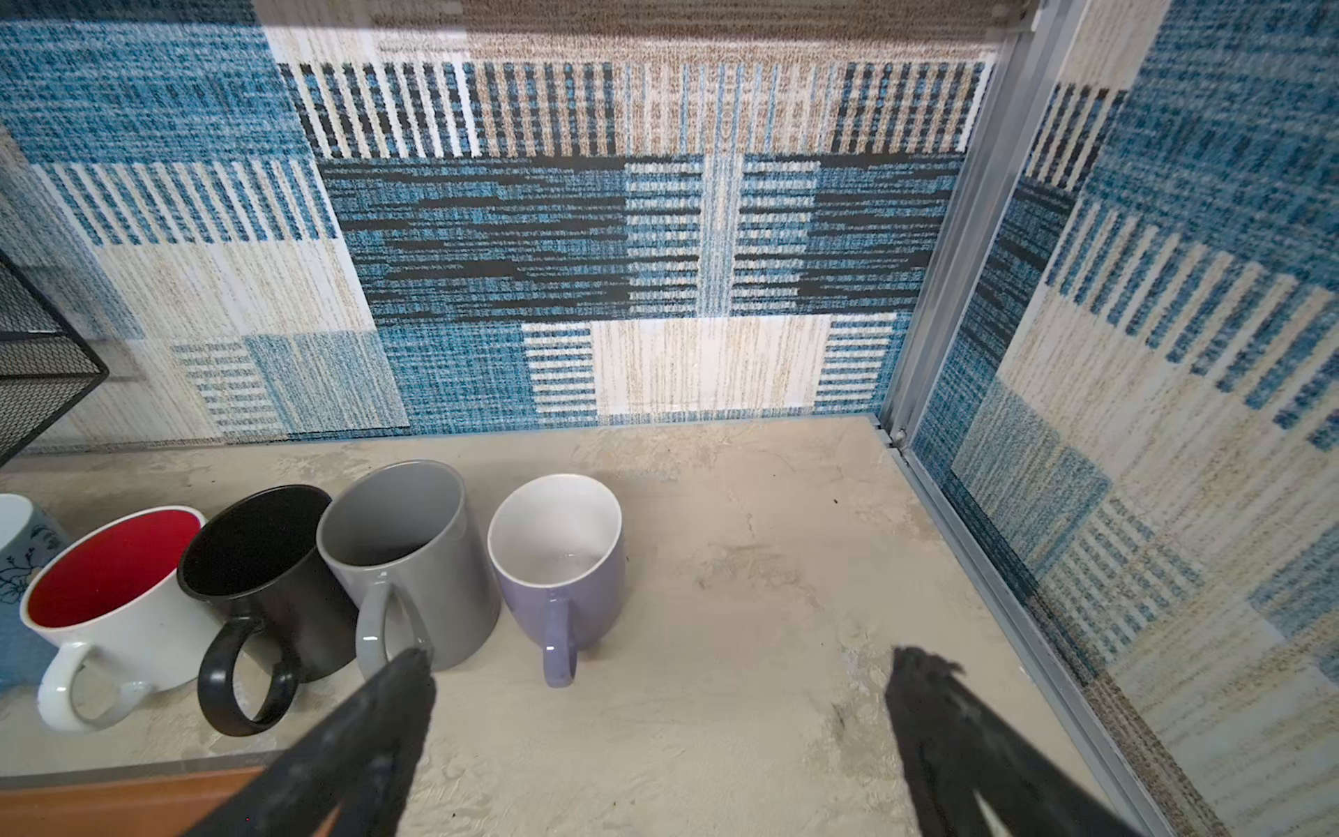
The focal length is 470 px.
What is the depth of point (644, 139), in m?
0.39
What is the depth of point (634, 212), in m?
0.43
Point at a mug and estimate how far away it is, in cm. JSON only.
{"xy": [555, 530], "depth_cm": 36.9}
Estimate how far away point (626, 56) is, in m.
0.36
